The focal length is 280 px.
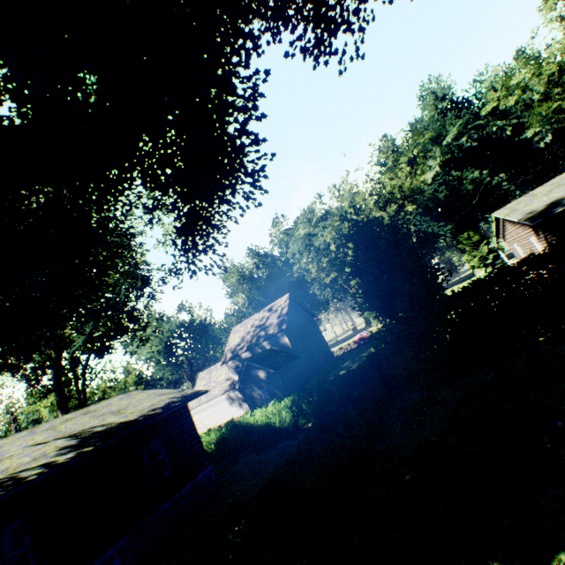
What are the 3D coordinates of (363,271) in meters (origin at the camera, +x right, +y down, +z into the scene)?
(3.99, -0.55, 13.95)

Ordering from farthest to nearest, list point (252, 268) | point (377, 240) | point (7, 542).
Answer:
point (252, 268), point (7, 542), point (377, 240)

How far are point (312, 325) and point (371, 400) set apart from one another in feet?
94.2

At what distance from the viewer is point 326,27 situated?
9.00 metres

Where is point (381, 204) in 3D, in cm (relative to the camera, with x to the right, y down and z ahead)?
(1288, -1013, 3662)

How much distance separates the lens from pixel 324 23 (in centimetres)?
917

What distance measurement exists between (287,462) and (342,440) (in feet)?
8.32

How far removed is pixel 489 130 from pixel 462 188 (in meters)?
16.9

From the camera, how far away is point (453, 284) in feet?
255

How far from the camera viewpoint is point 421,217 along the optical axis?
64688mm

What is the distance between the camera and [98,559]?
9664mm

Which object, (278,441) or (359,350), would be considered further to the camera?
(359,350)

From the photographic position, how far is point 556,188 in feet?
67.9

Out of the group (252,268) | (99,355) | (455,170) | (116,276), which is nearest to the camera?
(99,355)

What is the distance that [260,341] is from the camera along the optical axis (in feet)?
115

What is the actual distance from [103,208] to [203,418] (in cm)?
3579

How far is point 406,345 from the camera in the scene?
46.9 ft

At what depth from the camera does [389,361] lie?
48.4 ft

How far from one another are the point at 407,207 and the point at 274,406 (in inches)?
1011

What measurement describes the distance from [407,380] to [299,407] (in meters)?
6.70

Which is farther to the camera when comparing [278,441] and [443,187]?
[443,187]

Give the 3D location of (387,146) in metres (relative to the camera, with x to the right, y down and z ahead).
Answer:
(23.84, -30.82, 63.84)

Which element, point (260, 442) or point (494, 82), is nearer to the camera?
point (260, 442)
